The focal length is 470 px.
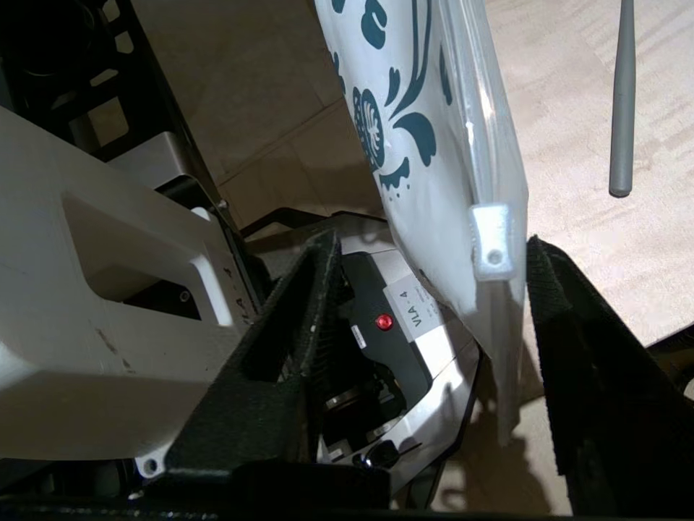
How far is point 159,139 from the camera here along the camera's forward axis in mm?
457

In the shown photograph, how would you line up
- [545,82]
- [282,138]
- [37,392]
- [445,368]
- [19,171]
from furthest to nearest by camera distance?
[282,138] > [445,368] > [545,82] > [19,171] > [37,392]

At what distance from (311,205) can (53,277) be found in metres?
0.948

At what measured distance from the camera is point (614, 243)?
235mm

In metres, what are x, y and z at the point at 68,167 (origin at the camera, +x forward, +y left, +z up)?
(0.264, 0.147, 0.050)

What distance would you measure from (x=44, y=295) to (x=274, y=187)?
3.326 feet

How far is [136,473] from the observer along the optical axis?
40.1cm

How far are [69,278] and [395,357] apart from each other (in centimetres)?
61.7

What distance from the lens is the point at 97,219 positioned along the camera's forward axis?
0.279 m

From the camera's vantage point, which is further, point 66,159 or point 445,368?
point 445,368

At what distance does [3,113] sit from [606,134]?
307 mm

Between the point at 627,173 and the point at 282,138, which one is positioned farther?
the point at 282,138

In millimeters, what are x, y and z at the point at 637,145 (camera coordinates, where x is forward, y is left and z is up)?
(241, -160, 63)

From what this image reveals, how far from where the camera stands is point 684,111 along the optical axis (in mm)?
237

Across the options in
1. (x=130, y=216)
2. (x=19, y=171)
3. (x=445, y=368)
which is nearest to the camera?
(x=19, y=171)

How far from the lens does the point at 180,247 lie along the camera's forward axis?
351 mm

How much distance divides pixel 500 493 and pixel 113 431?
839 millimetres

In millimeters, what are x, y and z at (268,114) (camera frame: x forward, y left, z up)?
(1247, 200, 381)

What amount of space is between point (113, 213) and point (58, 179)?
39 millimetres

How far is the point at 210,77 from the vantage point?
4.402 feet

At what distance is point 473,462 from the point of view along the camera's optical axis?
929 millimetres

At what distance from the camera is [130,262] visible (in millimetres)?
336

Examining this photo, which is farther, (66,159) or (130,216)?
(130,216)
